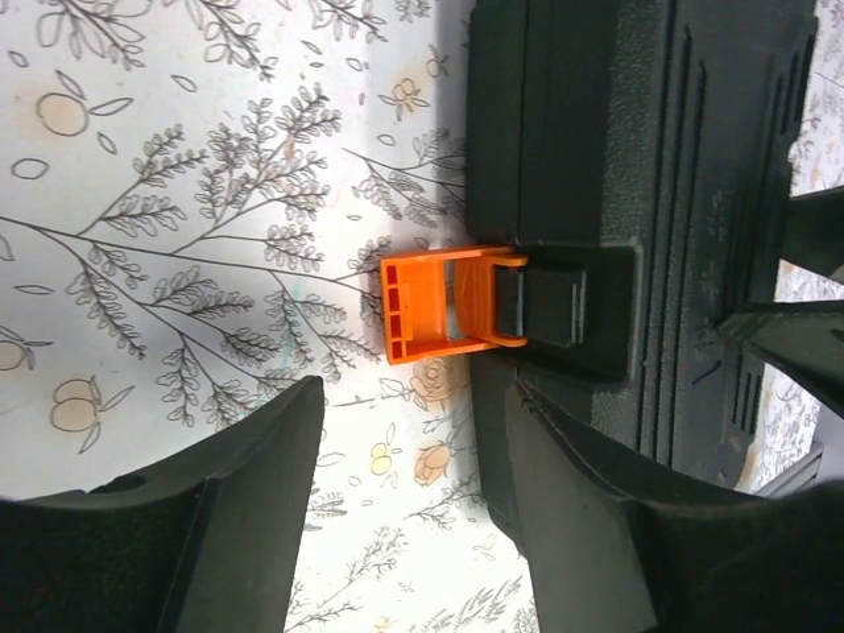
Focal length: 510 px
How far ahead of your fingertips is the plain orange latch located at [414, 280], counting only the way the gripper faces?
Around 4.4 centimetres
